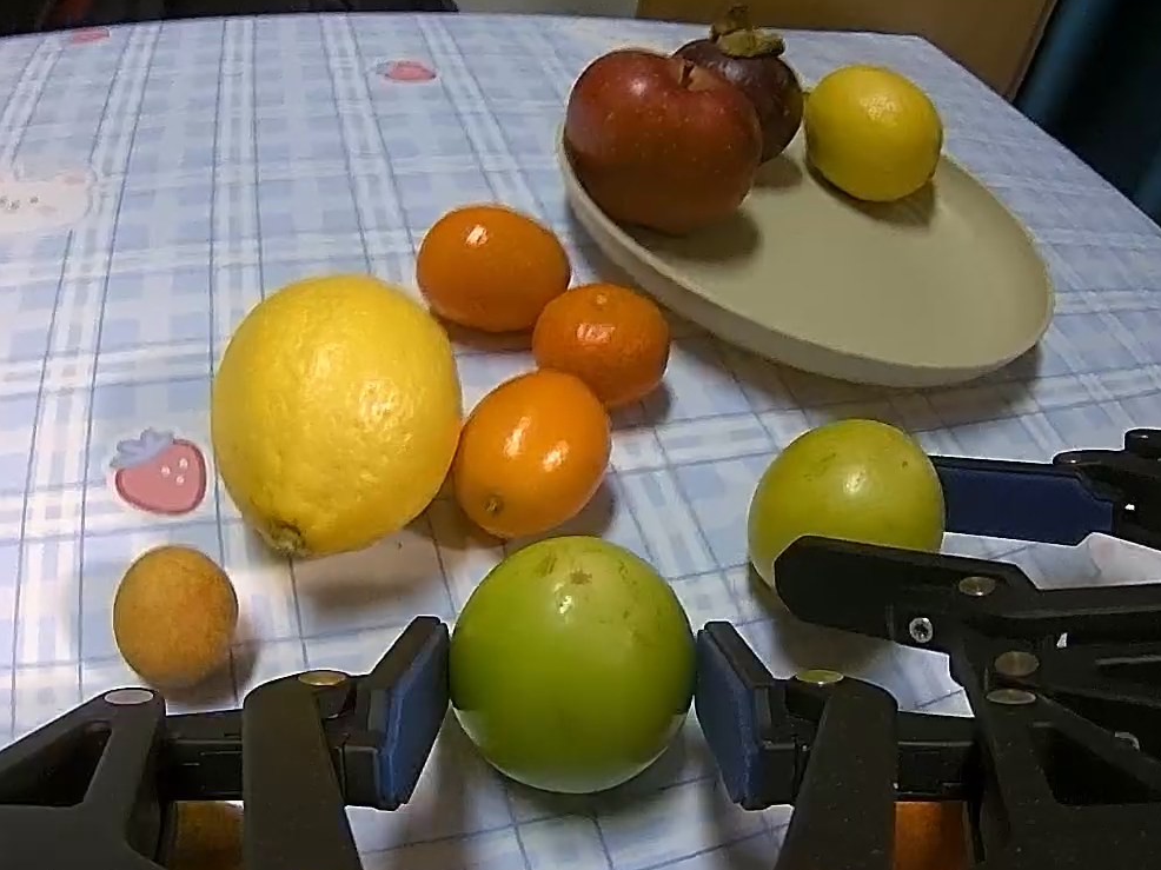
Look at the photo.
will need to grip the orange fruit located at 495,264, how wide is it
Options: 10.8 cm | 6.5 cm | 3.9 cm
3.9 cm
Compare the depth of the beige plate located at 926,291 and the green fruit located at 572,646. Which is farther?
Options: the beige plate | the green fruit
the beige plate
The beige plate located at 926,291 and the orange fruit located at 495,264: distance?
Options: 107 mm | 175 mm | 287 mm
175 mm
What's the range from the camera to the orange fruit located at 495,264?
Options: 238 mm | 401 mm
238 mm
